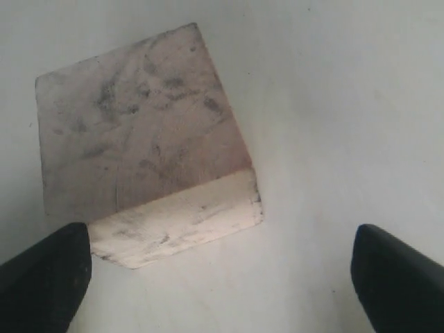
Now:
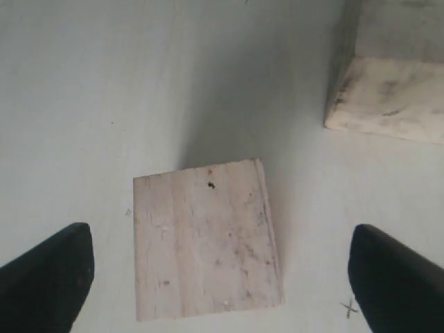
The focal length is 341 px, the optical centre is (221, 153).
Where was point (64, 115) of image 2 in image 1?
out of view
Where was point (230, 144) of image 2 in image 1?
hidden
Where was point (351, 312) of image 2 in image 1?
out of view
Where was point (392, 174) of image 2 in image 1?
[181, 268]
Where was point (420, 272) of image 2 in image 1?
on the gripper
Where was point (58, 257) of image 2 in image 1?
on the gripper
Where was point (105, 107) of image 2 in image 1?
out of view
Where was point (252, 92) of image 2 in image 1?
[41, 217]
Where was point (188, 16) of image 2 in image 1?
out of view
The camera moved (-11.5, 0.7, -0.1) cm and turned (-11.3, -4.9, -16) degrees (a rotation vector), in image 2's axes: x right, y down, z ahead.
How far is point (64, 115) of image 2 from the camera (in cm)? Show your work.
Match in image 1: out of view, so can't triangulate
Estimated depth ≈ 24.4 cm
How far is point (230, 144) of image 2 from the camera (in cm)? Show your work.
Match in image 1: hidden, so can't triangulate
Estimated depth ≈ 21.9 cm
